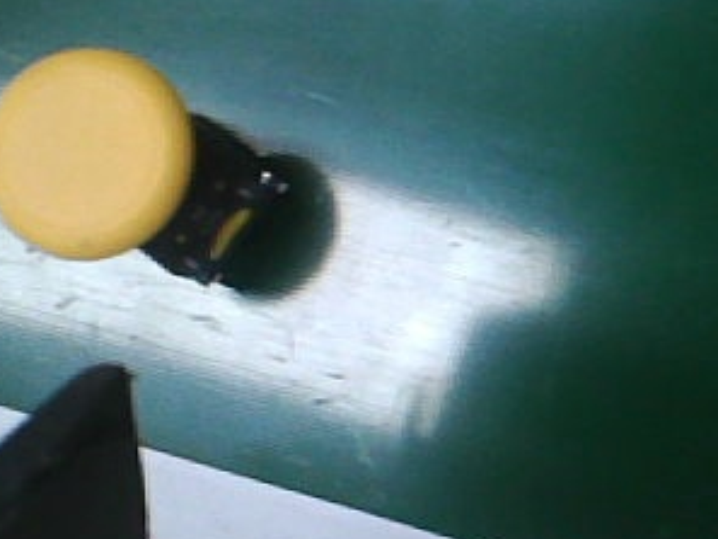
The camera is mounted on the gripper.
(1) Checking: how far is the spot at <42, 412> from the spot at <588, 85>, in centimeters?
Solution: 19.2
(2) Camera distance of the spot at <588, 85>, in centimeters?
Solution: 27.2
(3) Camera-to-spot at <578, 506> range, in centimeters?
Solution: 26.7
(4) How far off is the spot at <42, 412> from whoever took this picture, in centimeters?
Solution: 10.6
(5) Need to know the nearer one: the spot at <209, 482> or the spot at <271, 438>.
Solution: spot at <271, 438>
(6) How far is the spot at <293, 184> from me, looking through this camera, in centimeters?
Solution: 28.2
(7) how far apart the spot at <271, 438> and the spot at <578, 506>
In centimeters, please.
Solution: 7.0
(8) the depth at the spot at <499, 395>, in centimeters?
Solution: 27.2
